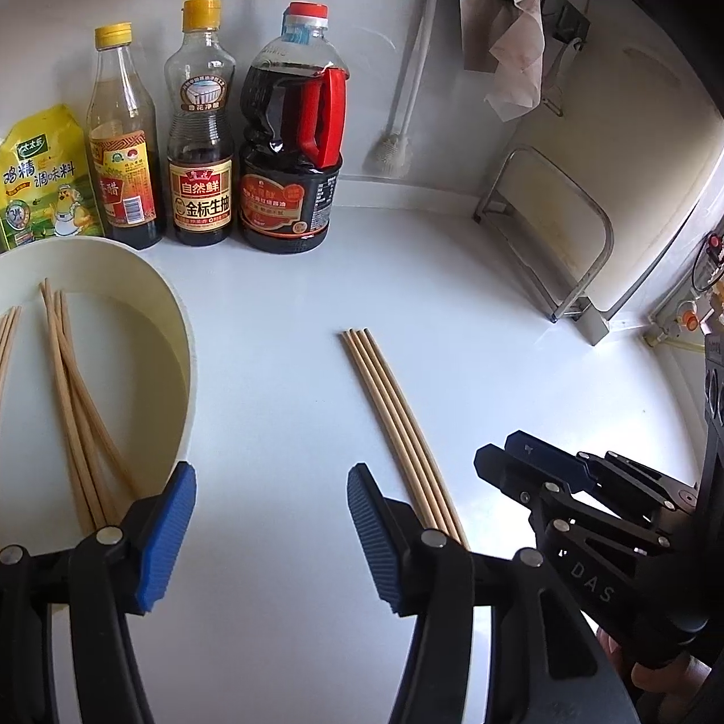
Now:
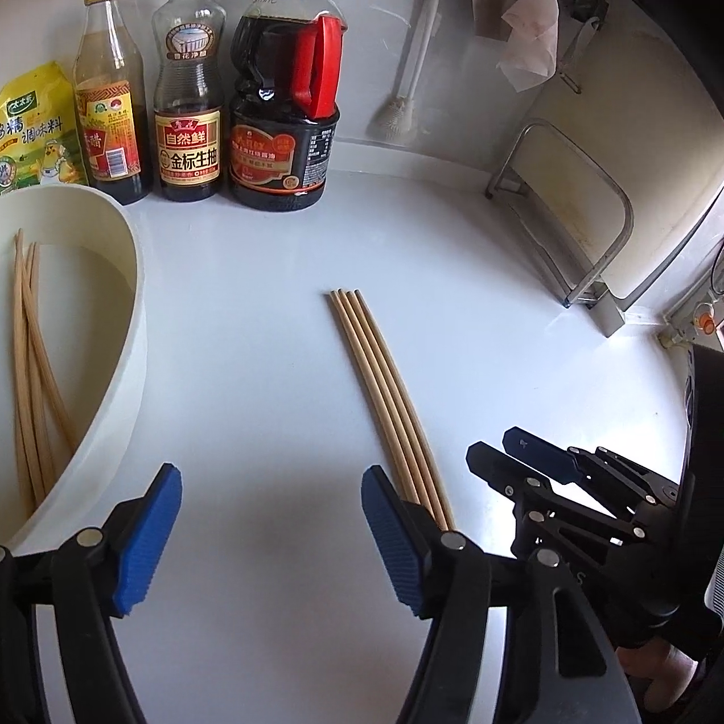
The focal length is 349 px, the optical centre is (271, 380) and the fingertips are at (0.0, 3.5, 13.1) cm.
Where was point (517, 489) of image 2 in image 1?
[534, 495]
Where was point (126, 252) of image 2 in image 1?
[159, 302]
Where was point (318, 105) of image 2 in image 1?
[325, 156]
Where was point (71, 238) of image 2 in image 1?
[97, 287]
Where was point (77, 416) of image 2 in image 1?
[133, 461]
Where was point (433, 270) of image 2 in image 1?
[431, 302]
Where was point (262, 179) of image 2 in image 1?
[273, 225]
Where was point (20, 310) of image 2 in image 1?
[58, 356]
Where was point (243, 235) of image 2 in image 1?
[256, 277]
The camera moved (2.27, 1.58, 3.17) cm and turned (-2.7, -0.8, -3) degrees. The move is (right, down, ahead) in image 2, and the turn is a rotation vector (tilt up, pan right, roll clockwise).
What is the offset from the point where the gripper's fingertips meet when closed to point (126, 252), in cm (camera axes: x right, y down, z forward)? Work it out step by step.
Match in image 1: (159, 302)
Lens distortion: too large to triangulate
Estimated depth ≈ 20.1 cm
Right of the camera ≈ -9.4 cm
Down from the camera ≈ -8.3 cm
From the fingertips = (right, down, depth) − fingertips = (-9.4, -8.3, 20.1) − (0.0, 3.5, 13.1) = (-9.4, -11.8, 7.0) cm
Would the fingertips close on that exact spot? no
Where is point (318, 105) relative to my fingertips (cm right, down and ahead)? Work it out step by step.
Match in image 1: (325, 156)
Lens distortion: too large to triangulate
Estimated depth ≈ 21.3 cm
Right of the camera ≈ 3.7 cm
Down from the camera ≈ -22.0 cm
From the fingertips = (right, down, depth) − fingertips = (3.7, -22.0, 21.3) − (0.0, 3.5, 13.1) = (3.7, -25.5, 8.2) cm
Would the fingertips close on that exact spot? no
